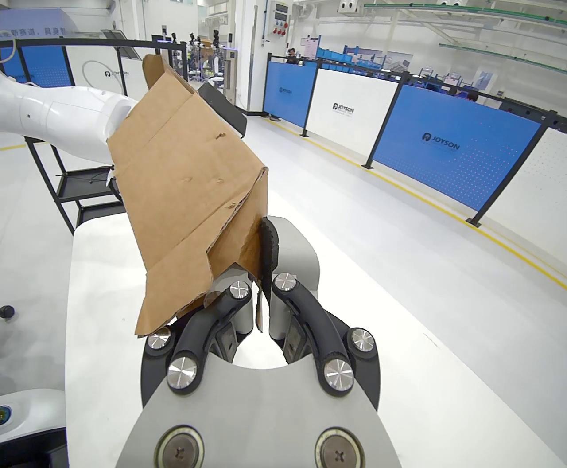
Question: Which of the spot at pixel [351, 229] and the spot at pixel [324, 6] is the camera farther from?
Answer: spot at pixel [324, 6]

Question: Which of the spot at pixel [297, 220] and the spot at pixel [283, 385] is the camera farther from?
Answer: spot at pixel [297, 220]

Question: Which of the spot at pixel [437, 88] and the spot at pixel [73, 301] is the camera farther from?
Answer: spot at pixel [437, 88]

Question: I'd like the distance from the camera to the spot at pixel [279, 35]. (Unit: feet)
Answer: 12.2

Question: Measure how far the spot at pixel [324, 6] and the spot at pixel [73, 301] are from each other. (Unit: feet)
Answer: 19.8

